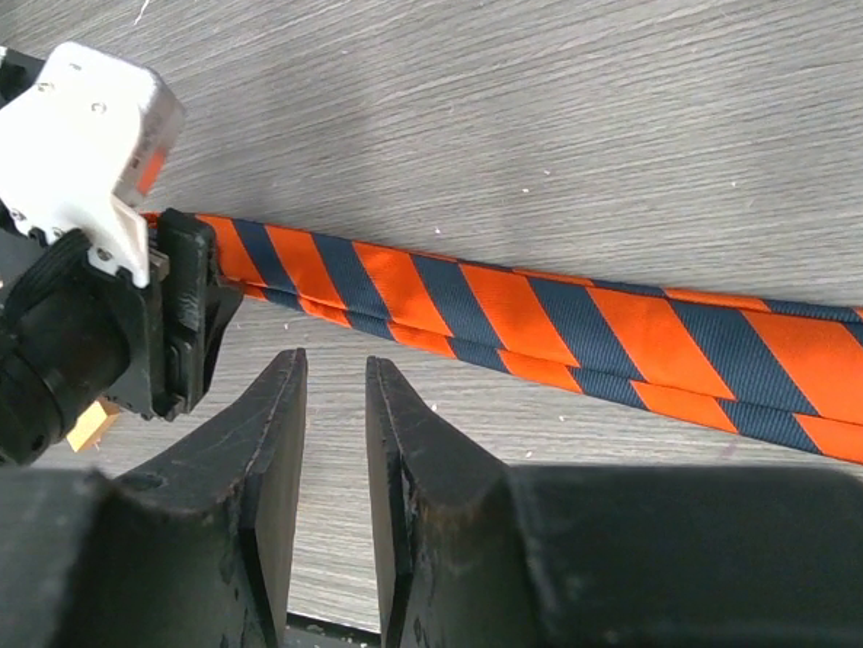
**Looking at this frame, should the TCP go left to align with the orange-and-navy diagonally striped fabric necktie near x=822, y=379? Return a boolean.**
false

